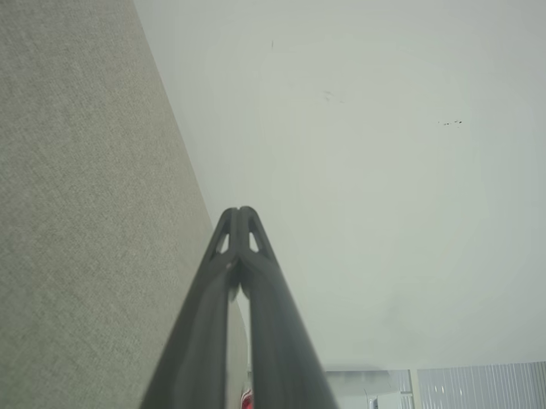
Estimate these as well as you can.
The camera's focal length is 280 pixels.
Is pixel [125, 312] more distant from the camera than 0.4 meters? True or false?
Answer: False
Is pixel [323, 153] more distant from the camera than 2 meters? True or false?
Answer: False
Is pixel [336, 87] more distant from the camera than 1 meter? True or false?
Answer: False
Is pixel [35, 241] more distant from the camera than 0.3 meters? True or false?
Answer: False
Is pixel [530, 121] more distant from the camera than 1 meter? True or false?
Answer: False
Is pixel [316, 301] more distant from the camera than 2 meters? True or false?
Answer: False
